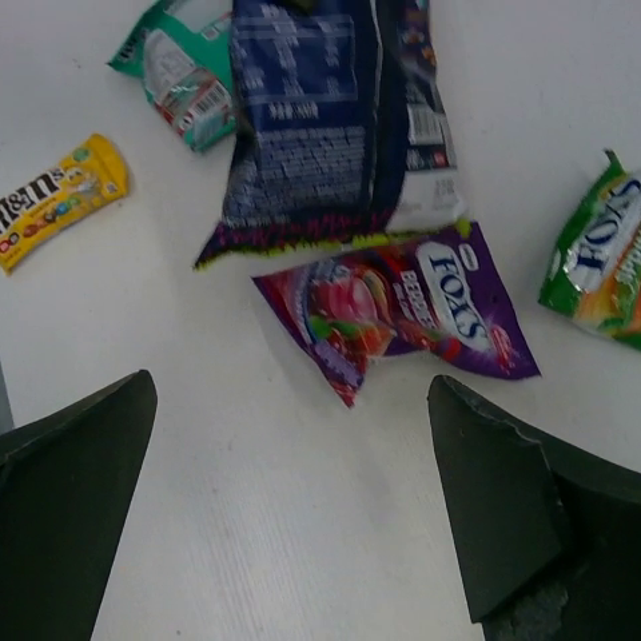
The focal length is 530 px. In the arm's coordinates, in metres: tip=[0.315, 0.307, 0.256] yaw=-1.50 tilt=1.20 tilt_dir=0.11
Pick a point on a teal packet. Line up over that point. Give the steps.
Teal packet: at (174, 50)
Going straight down, the gripper lands at: (339, 453)
Offset right in the picture ≈ -0.138 m
Offset up in the picture ≈ 0.339 m
Picture right, in the arm's axes = (cos(yaw), sin(yaw)) = (cos(-1.50), sin(-1.50)) = (0.071, -0.997)
Picture up, in the arm's axes = (-sin(yaw), cos(yaw)) = (0.997, 0.071)
Move = offset right * picture right + offset up * picture up = -0.138 * (0.071, -0.997) + 0.339 * (0.997, 0.071) = (0.328, 0.162) m
New position = tip + move = (0.315, 0.307) + (0.328, 0.162) = (0.643, 0.469) m
Distance to move = sqrt(0.328^2 + 0.162^2) = 0.366 m
Already lined up (within 0.02 m)? 0.366 >= 0.02, so no
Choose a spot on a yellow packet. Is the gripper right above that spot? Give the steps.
Yellow packet: at (91, 176)
Going straight down, the gripper lands at: (339, 453)
Offset right in the picture ≈ -0.207 m
Offset up in the picture ≈ 0.226 m
Picture right, in the arm's axes = (cos(yaw), sin(yaw)) = (cos(-1.50), sin(-1.50)) = (0.071, -0.997)
Picture up, in the arm's axes = (-sin(yaw), cos(yaw)) = (0.997, 0.071)
Move = offset right * picture right + offset up * picture up = -0.207 * (0.071, -0.997) + 0.226 * (0.997, 0.071) = (0.211, 0.222) m
New position = tip + move = (0.315, 0.307) + (0.211, 0.222) = (0.526, 0.529) m
Distance to move = sqrt(0.211^2 + 0.222^2) = 0.306 m
Lined up (within 0.02 m)? 0.306 >= 0.02, so no
